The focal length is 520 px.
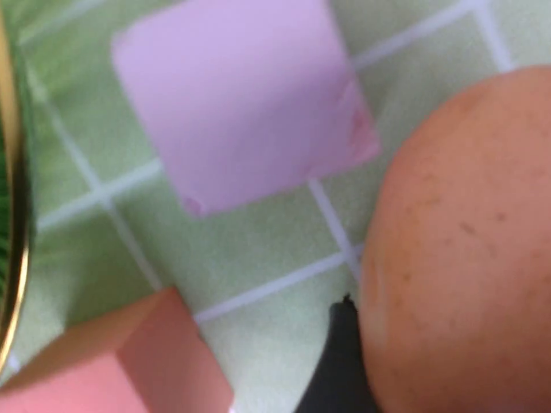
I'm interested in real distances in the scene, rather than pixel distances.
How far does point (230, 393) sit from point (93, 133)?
7.3 cm

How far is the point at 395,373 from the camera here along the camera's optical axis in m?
0.08

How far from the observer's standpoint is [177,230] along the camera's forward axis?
124mm

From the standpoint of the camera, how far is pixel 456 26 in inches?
4.18

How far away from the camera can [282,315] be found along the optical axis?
0.13 meters

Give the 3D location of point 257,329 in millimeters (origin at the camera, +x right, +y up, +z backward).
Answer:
(-4, -31, -128)

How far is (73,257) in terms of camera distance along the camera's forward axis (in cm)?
13.1

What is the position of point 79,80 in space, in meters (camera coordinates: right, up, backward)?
(-0.044, 0.028, -0.119)

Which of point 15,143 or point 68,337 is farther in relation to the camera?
point 68,337

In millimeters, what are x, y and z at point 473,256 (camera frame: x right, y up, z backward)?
(27, -7, -71)

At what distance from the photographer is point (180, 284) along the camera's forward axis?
0.13 m

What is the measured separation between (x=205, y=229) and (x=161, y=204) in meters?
0.01

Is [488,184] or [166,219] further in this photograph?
[166,219]

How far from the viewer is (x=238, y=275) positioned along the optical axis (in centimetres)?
12.5

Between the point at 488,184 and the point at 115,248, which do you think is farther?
the point at 115,248

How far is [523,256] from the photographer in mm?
69

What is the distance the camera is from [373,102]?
0.11 meters

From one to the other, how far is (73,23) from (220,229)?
0.181 feet

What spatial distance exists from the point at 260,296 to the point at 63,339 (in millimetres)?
50

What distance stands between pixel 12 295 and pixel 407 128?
8.5 centimetres
